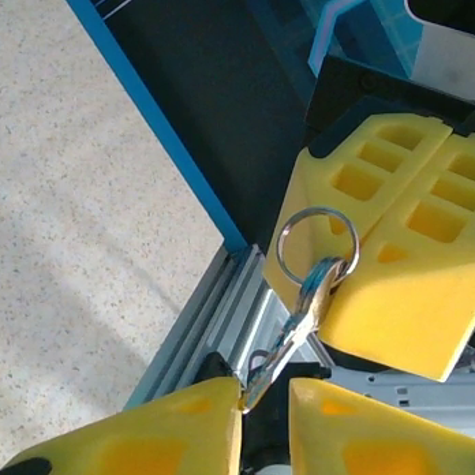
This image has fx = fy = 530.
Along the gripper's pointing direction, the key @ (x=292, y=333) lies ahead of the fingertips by 0.3 in.
